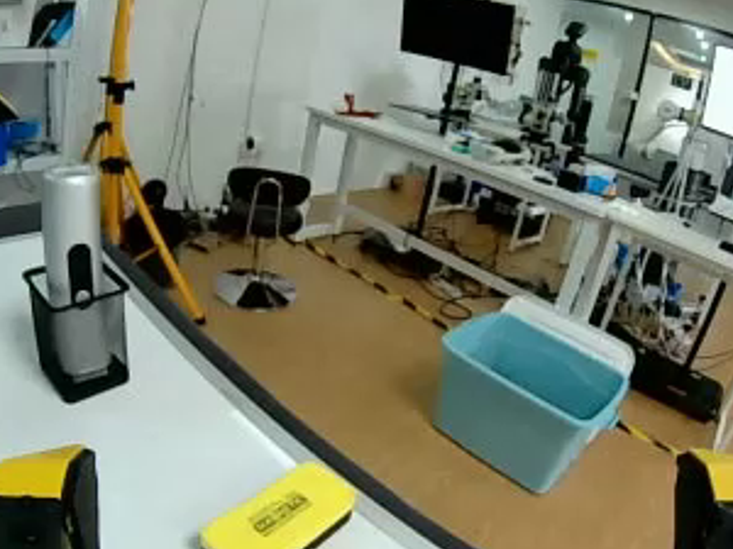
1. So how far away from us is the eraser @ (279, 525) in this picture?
30.5 centimeters.
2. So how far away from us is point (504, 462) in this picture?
144.6 centimeters.
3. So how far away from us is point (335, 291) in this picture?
239.1 centimeters.
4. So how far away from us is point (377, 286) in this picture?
252.6 centimeters.
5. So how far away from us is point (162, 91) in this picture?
245.4 centimeters.
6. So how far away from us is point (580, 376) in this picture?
155.2 centimeters.
